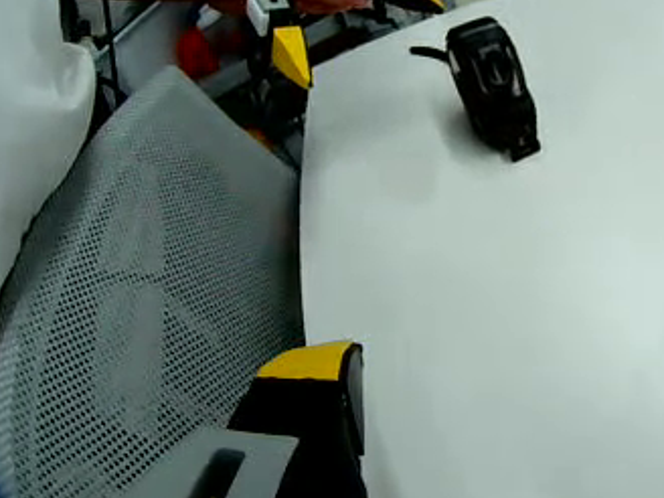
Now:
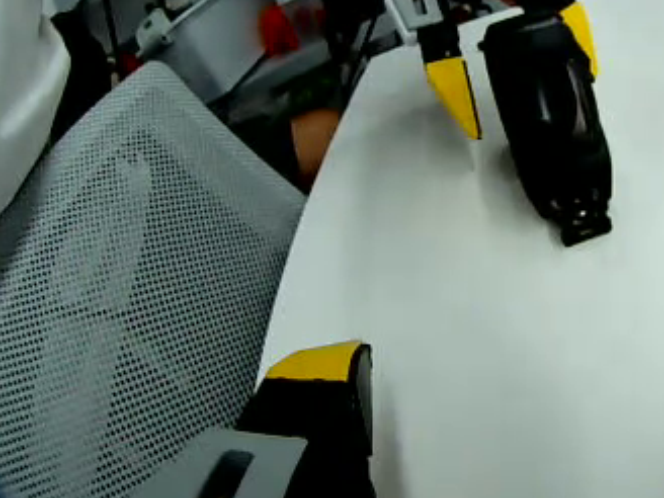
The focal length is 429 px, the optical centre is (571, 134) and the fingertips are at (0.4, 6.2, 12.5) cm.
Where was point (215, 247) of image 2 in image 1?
[231, 219]
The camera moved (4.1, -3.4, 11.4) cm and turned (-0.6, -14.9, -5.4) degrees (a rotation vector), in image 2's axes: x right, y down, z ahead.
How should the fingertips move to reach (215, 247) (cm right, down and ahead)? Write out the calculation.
Same point in image 1: (231, 219)
Lens distortion: too large to triangulate
Depth by eye ≈ 20.1 cm
Right of the camera ≈ -23.2 cm
Down from the camera ≈ 7.4 cm
From the fingertips = (right, down, depth) - fingertips = (-23.2, 7.4, 20.1) - (0.4, 6.2, 12.5) = (-23.6, 1.2, 7.6) cm
Would the fingertips close on that exact spot? no
